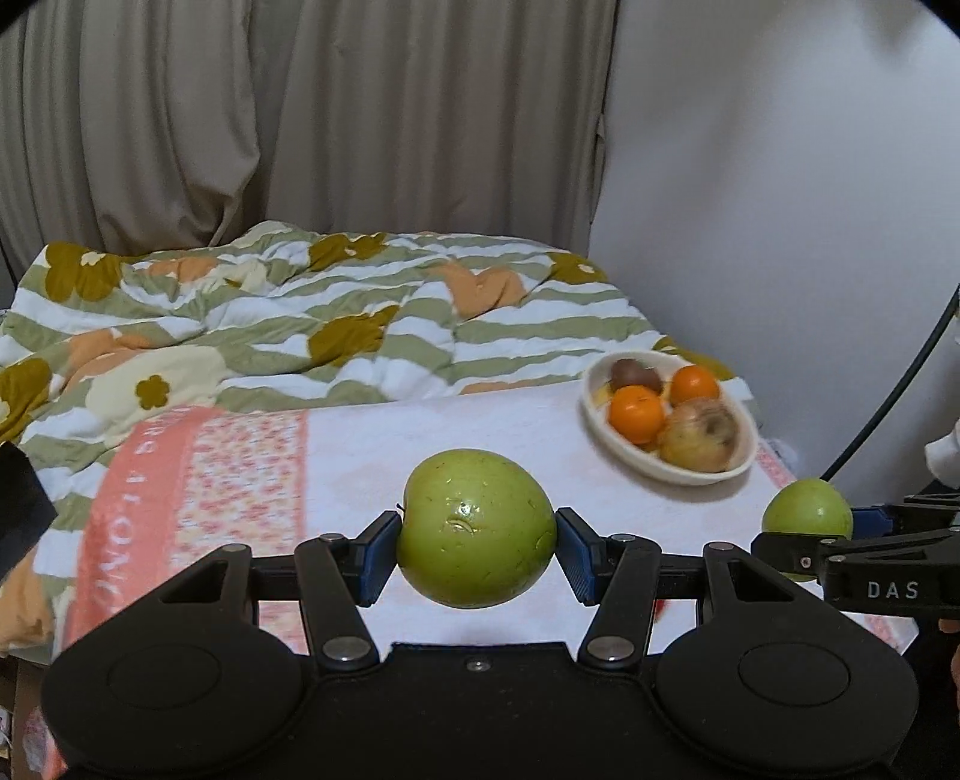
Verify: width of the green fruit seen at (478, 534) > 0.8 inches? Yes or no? Yes.
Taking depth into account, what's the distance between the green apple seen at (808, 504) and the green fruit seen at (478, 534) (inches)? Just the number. 6.3
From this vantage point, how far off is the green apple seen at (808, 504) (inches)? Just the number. 6.5
